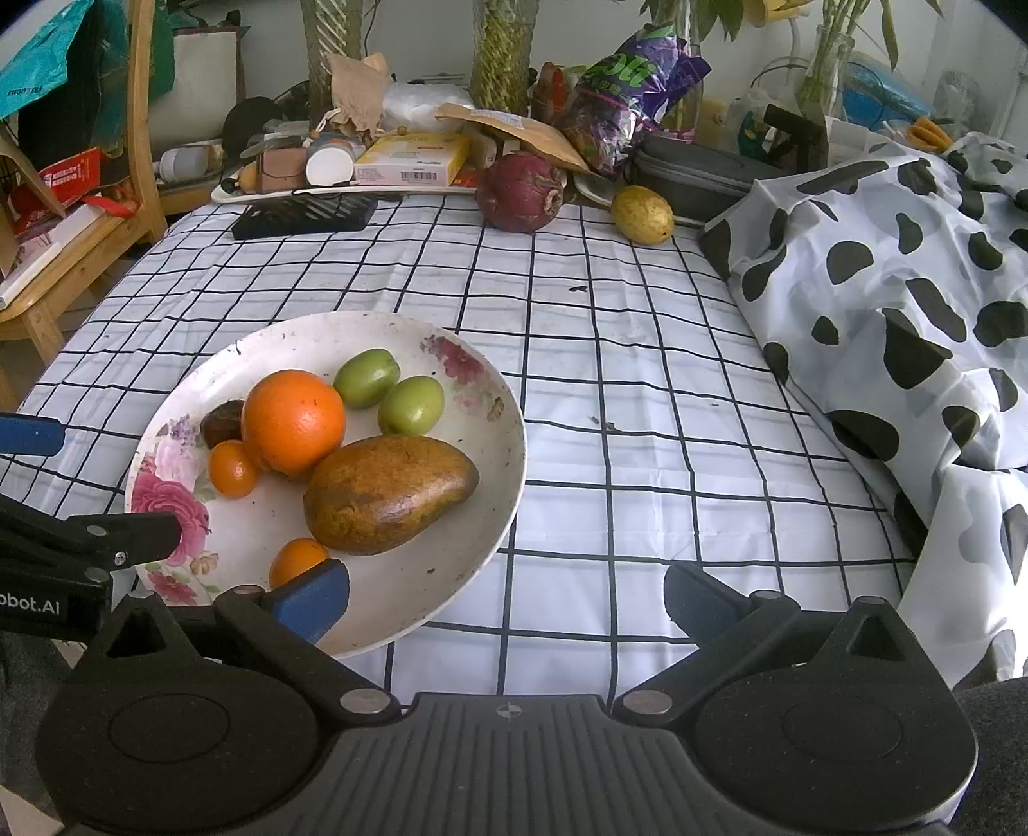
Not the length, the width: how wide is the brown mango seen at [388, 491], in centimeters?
Roughly 4.8 centimeters
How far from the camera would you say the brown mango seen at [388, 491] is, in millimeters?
Roughly 187 millimeters
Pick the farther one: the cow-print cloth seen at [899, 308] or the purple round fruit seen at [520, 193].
The purple round fruit
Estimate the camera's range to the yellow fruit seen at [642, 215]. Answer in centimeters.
Roughly 38.7 centimeters
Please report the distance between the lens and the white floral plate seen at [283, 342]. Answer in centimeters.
Roughly 26.3 centimeters
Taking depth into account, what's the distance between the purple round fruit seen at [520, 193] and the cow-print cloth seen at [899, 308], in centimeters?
Roughly 32.4 centimeters
